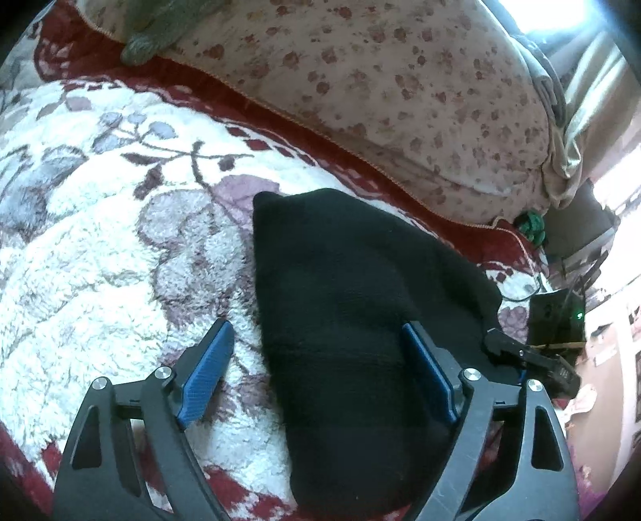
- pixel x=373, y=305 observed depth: 4 in.
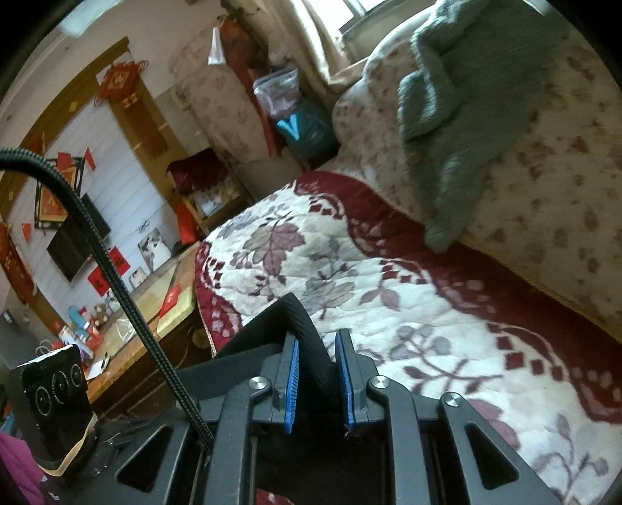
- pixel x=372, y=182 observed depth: 22 in.
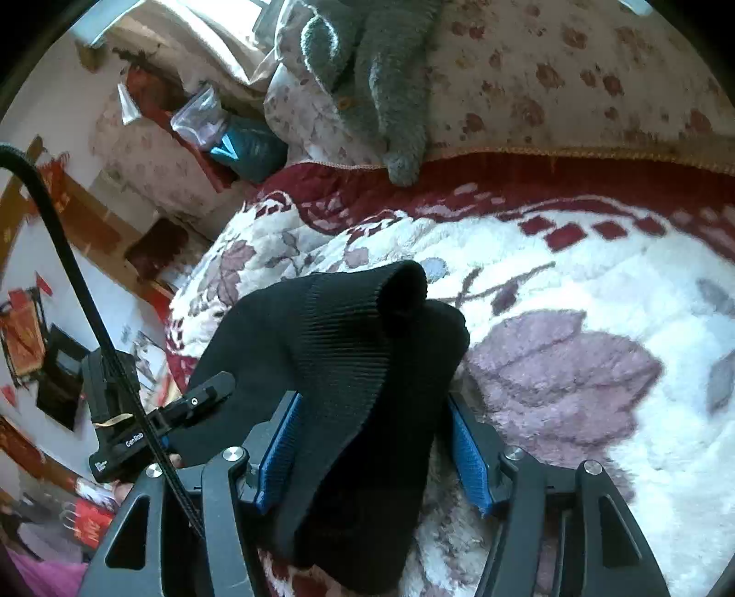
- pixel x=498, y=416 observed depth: 4 in.
